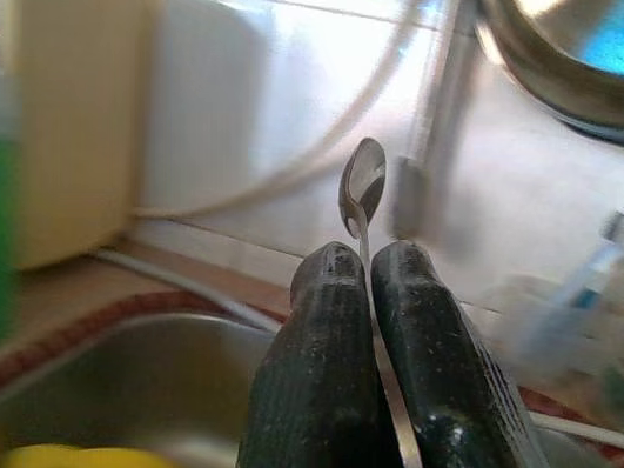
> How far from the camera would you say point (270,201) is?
I'd say 47.5 centimetres.
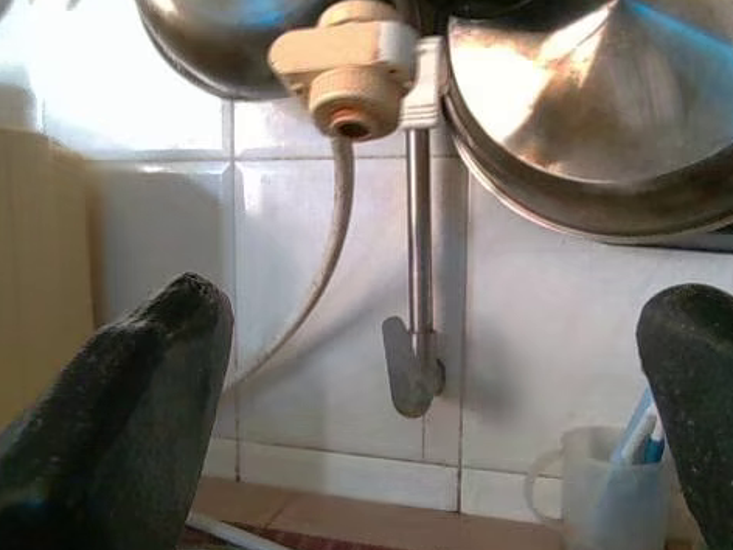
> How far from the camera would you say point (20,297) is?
I'd say 43.8 centimetres.
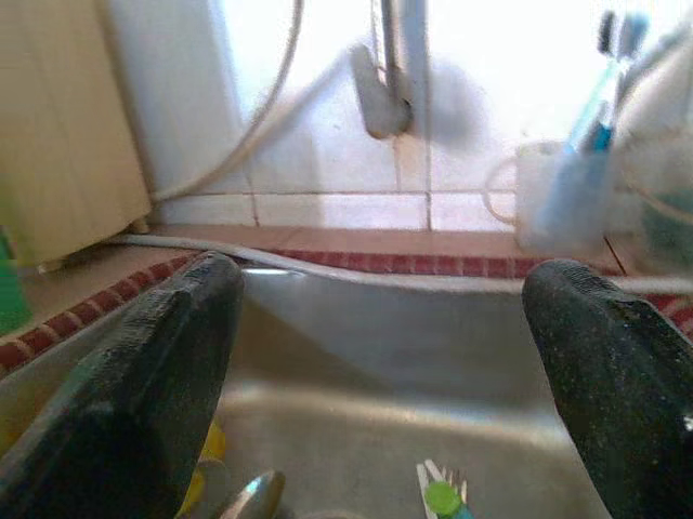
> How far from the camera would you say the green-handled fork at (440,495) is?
I'd say 31.7 centimetres.
